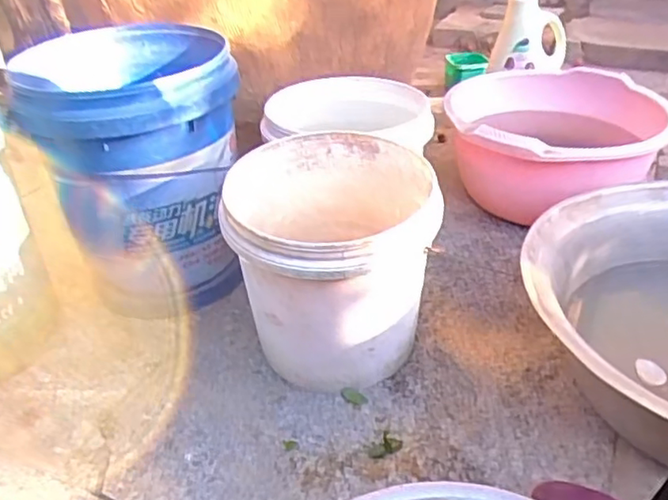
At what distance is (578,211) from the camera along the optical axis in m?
0.930

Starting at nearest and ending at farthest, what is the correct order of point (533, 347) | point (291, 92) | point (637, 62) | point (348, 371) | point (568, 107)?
point (348, 371) → point (533, 347) → point (291, 92) → point (568, 107) → point (637, 62)

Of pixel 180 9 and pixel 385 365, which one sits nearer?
pixel 385 365

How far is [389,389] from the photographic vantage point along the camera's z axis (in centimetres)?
85.4

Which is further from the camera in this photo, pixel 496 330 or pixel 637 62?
pixel 637 62

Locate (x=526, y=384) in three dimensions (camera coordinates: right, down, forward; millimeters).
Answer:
(264, 185, 856)

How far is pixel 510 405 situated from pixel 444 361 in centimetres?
11.3

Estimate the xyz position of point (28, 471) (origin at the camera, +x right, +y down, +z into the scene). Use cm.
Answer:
(-38.0, 27.6, 77.8)

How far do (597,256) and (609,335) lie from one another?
0.137 meters

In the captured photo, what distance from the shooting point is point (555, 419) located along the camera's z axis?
2.645 feet

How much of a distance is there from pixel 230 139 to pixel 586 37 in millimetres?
1638

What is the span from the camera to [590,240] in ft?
3.065

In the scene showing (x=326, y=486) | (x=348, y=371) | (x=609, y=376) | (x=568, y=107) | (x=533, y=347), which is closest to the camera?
(x=609, y=376)

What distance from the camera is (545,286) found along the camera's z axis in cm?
78.4

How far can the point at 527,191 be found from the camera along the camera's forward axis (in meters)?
1.151

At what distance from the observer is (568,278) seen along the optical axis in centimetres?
90.5

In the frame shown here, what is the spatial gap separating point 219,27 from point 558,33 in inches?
36.64

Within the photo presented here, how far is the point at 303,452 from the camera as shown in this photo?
775mm

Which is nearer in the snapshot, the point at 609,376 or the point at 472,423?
the point at 609,376

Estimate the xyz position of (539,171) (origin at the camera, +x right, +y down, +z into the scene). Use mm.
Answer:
(349, -134, 1063)

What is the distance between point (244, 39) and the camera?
1046mm

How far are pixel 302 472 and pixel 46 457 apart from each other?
1.085 ft

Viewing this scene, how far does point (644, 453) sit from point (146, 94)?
29.21 inches
